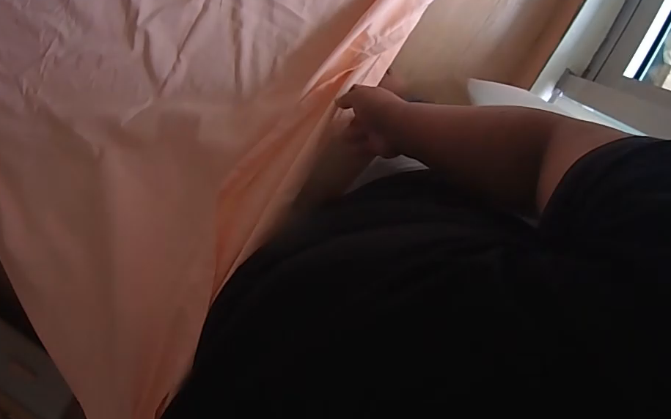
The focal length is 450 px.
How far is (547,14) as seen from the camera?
1029 mm

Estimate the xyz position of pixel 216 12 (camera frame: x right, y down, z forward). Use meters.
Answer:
(-0.193, -0.313, 0.658)

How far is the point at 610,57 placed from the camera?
0.885 metres

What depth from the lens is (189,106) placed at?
675mm

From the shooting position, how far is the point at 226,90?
2.229ft

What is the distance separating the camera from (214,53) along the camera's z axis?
0.679 meters

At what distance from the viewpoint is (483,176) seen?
1.149ft

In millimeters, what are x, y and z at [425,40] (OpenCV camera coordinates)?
(244, -450, 1135)

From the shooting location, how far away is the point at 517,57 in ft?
3.552

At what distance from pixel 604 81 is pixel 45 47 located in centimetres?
119.9

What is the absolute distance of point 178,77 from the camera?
692 millimetres

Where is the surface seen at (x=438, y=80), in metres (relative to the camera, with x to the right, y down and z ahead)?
(0.273, -0.338, 1.140)

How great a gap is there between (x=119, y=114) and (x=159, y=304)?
35.1 cm

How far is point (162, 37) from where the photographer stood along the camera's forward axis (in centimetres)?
67.0
